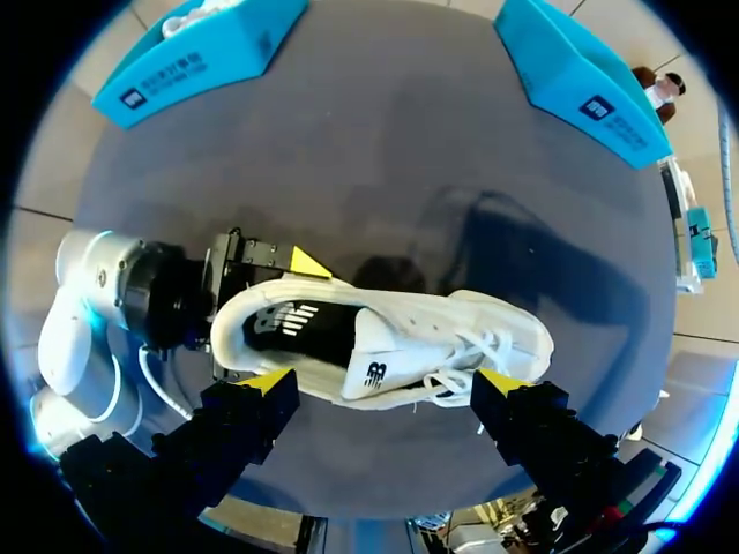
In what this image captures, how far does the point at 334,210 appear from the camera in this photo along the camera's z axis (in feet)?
0.76

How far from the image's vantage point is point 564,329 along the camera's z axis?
25.5 centimetres

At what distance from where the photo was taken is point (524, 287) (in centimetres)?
24.9

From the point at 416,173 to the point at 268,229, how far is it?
164 mm

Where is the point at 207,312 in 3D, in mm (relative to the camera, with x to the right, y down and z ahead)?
(-145, 23, 158)

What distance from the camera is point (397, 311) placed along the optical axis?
131 mm

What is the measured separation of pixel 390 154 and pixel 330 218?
0.10m

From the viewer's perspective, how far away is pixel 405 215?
9.32 inches

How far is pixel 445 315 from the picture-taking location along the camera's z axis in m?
0.15

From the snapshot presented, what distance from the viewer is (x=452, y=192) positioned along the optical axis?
0.791ft

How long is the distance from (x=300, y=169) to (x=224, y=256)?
0.405 feet

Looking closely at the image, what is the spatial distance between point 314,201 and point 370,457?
11.48 inches

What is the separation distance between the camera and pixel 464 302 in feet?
0.58

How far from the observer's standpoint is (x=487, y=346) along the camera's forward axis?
0.496 feet

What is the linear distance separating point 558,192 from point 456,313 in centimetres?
25.7

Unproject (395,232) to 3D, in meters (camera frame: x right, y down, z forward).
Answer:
(0.010, -0.051, 0.236)

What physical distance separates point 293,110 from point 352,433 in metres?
0.38

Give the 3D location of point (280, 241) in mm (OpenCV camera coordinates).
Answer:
(-106, -42, 225)
